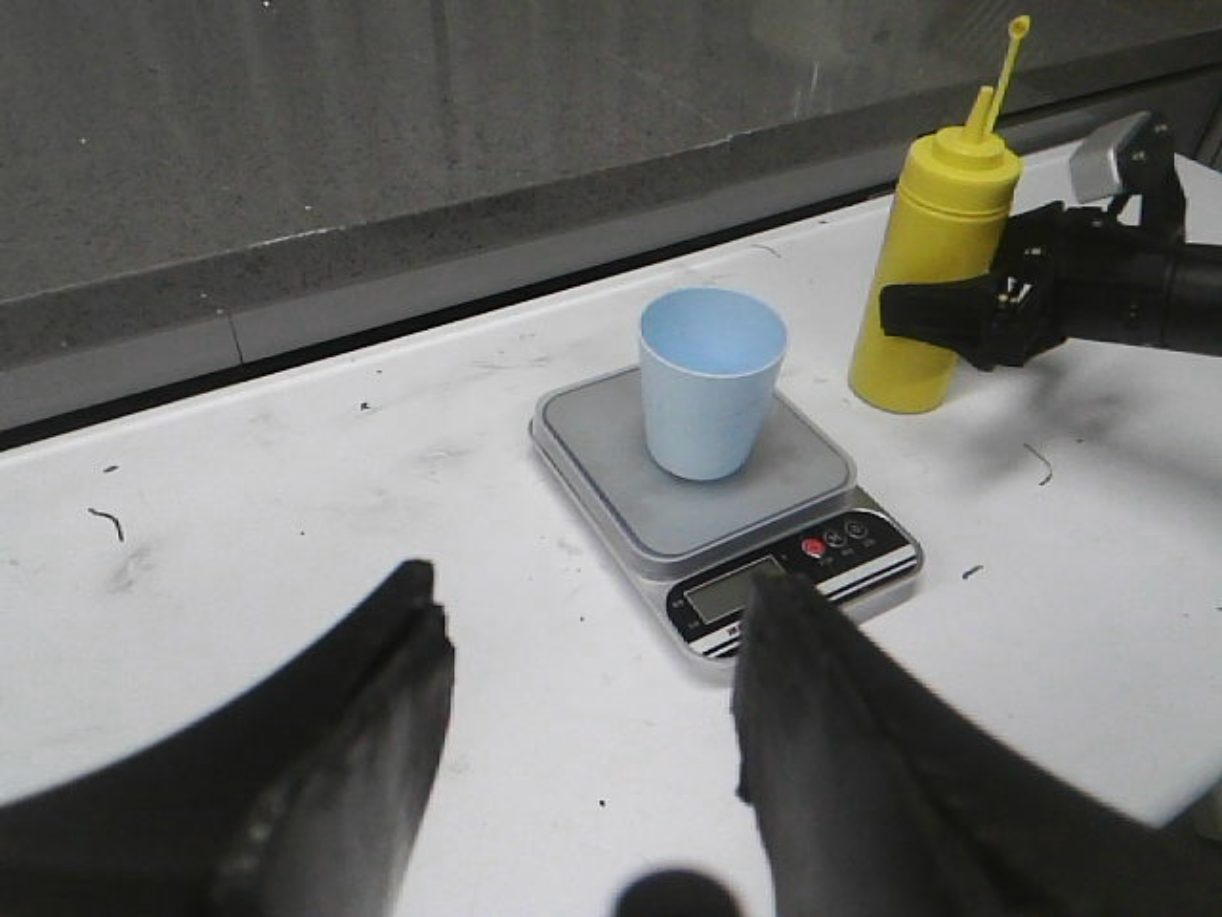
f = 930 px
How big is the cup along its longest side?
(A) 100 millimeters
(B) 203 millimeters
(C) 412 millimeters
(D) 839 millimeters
(A) 100 millimeters
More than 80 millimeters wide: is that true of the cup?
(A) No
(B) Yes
(A) No
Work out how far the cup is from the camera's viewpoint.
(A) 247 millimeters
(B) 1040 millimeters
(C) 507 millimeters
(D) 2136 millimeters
(C) 507 millimeters
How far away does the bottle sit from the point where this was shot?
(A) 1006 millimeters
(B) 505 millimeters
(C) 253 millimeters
(B) 505 millimeters
